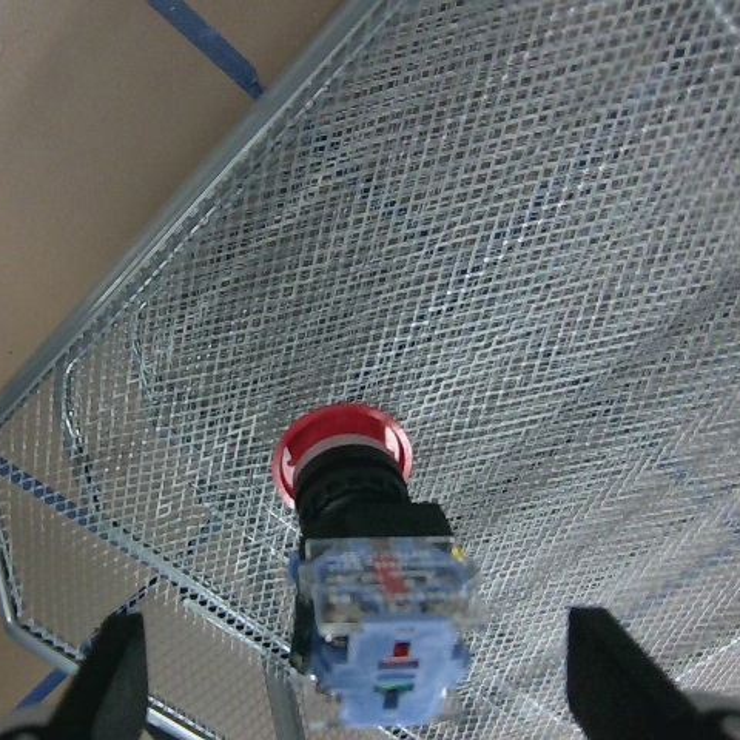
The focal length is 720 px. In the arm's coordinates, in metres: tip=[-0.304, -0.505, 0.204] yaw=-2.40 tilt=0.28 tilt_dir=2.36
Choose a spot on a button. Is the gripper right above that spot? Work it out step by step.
Button: pixel (370, 594)
Spot straight below the gripper: (351, 628)
Gap right in the picture ≈ 0.005 m
Gap up in the picture ≈ 0.009 m
Picture right, in the arm's axes = (cos(yaw), sin(yaw)) = (cos(-2.40), sin(-2.40)) = (-0.737, -0.675)
Picture up, in the arm's axes = (-sin(yaw), cos(yaw)) = (0.675, -0.737)
Move = gap right * picture right + gap up * picture up = 0.005 * (-0.737, -0.675) + 0.009 * (0.675, -0.737) = (0.002, -0.010) m
Goal = tip + move = (-0.304, -0.505) + (0.002, -0.010) = (-0.302, -0.515) m
Length of the move = sqrt(0.002^2 + (-0.010)^2) = 0.010 m
Lined up (within 0.02 m)? 0.010 < 0.02, so yes
